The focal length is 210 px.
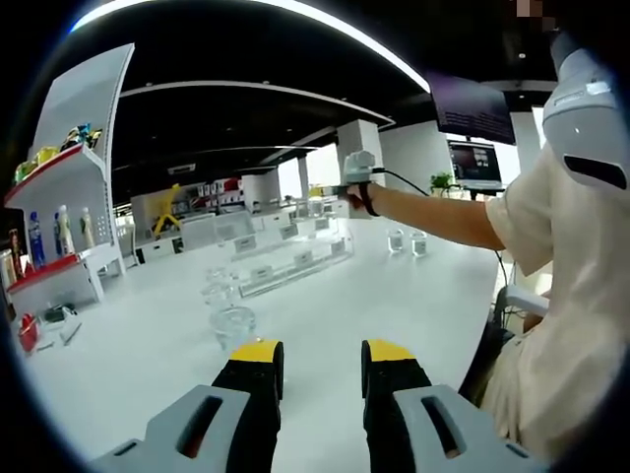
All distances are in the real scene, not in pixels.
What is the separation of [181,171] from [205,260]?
535.9 cm

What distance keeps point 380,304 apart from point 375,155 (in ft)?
15.975

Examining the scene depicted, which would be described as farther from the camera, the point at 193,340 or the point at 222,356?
the point at 193,340

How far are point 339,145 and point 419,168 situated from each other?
2.108m

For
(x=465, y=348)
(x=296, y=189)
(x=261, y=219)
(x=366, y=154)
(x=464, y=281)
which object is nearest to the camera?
(x=465, y=348)

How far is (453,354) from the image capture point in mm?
174

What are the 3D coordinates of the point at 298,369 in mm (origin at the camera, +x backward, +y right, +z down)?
(-202, -26, 146)

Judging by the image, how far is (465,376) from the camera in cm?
13.8

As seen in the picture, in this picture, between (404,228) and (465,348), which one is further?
(404,228)

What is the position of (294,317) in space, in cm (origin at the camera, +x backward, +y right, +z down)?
(-31.1, -4.2, 12.3)

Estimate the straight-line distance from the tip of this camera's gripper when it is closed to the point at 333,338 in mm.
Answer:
151

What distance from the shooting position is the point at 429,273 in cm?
38.8

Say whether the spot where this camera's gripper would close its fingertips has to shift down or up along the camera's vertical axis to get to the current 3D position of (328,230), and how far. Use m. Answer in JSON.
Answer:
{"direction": "up", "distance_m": 0.079}

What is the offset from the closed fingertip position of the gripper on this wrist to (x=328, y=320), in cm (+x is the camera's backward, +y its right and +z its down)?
(-16.8, 1.3, 6.9)

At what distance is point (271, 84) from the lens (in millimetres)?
2374

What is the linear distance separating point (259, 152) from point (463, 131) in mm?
5628

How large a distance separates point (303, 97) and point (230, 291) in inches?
152.07

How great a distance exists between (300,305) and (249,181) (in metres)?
5.638

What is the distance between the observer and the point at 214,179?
4.931 meters

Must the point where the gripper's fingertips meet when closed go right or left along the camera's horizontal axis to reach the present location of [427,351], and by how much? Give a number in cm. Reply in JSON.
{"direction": "right", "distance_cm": 12.6}

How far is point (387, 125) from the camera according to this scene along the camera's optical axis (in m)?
4.740

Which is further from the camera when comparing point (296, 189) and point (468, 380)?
point (296, 189)

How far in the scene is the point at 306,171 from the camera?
5.540 meters

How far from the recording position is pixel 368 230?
2.944 ft

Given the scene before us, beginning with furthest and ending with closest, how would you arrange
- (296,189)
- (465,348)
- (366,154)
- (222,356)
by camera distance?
(296,189)
(366,154)
(222,356)
(465,348)

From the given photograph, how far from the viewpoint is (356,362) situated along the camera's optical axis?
0.202 m

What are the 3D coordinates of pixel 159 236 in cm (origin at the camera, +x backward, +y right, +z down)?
(-202.8, -203.0, -5.3)
